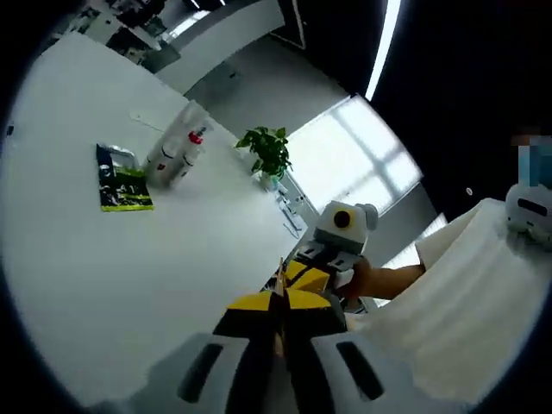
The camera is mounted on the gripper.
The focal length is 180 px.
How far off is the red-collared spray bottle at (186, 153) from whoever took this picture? I'd estimate 33.8 centimeters.
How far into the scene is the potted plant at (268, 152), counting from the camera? It's about 111.6 centimeters away.
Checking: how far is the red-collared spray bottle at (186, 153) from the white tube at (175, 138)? Close to 5.5 centimeters.
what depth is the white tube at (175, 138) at Estimated at 28.5 centimeters.
